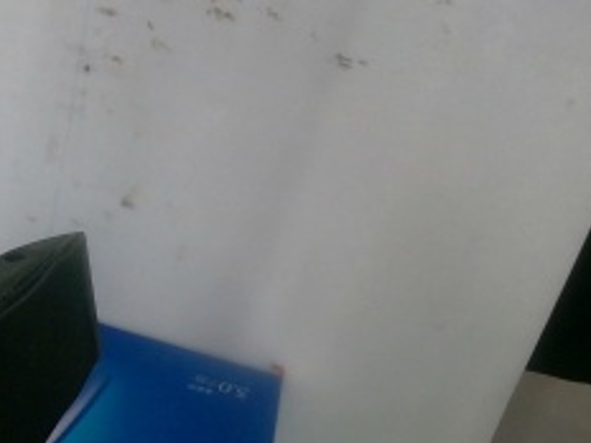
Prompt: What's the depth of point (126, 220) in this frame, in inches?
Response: Seen from the camera, point (126, 220) lies at a depth of 12.7 in.

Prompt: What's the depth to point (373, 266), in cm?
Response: The camera sees point (373, 266) at a depth of 32.2 cm.

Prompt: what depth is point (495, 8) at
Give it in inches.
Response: The z-distance from the camera to point (495, 8) is 11.0 in.

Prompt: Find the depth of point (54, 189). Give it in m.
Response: The distance between the lens and point (54, 189) is 0.318 m.

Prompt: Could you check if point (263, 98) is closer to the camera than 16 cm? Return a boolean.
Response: False

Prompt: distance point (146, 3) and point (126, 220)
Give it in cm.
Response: As the crow flies, point (146, 3) to point (126, 220) is 11.9 cm.

